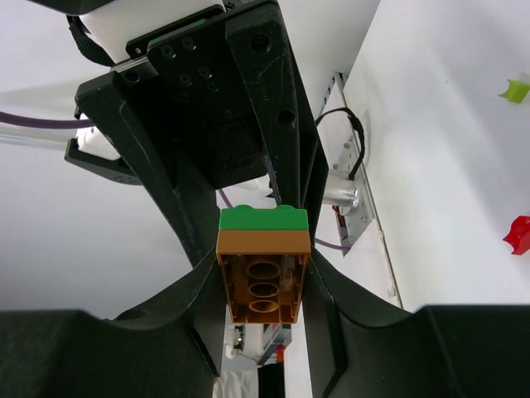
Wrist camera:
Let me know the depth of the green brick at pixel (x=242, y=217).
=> 11.6 centimetres
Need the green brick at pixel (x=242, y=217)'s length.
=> 3.1 centimetres
